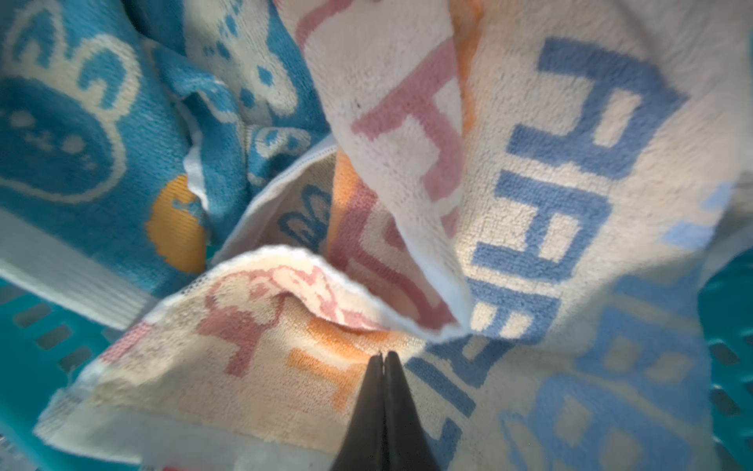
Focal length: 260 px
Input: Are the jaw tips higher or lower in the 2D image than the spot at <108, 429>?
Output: Higher.
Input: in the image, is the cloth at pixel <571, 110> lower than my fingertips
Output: No.
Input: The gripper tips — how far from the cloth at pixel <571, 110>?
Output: 10.2 centimeters.
